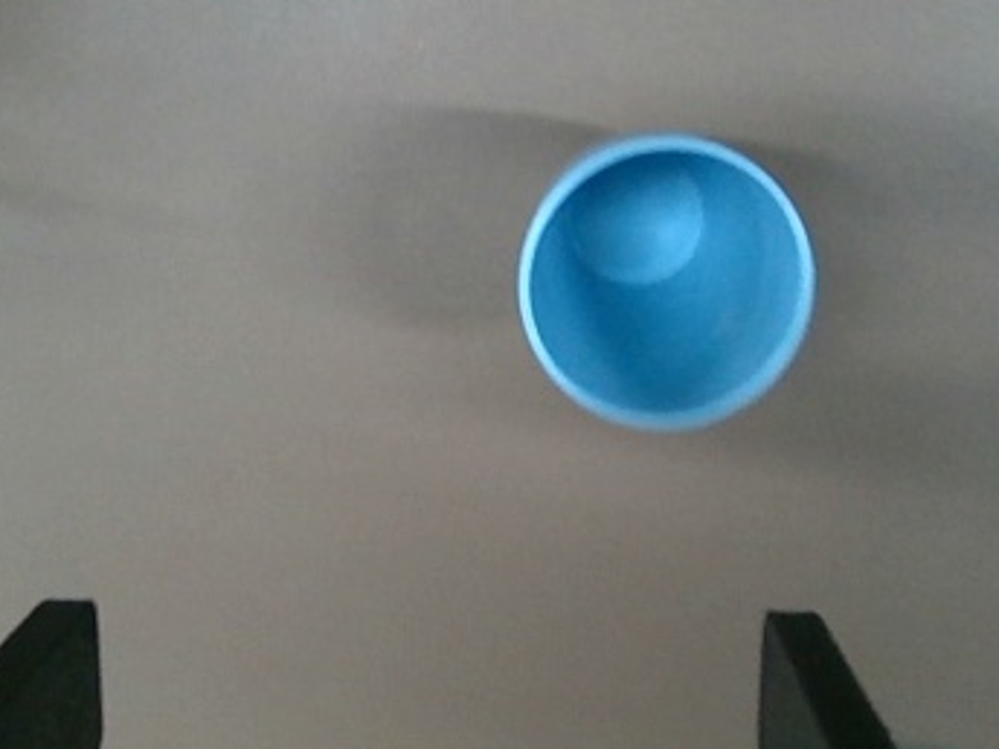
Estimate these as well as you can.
Ignoring sideways offset, the blue cup is ahead of the fingertips along the approach axis by 24.6 centimeters.
To point right at the blue cup, the image-frame shift for the gripper is up.
